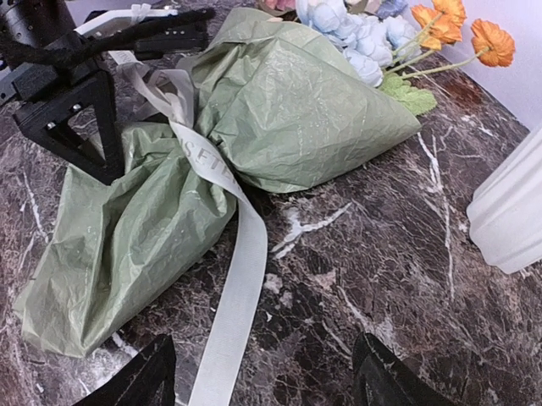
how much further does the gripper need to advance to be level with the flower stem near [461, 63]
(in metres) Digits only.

0.280

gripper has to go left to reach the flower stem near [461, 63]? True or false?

false

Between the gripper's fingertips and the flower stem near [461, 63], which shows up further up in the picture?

the flower stem near [461, 63]

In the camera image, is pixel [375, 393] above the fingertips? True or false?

false

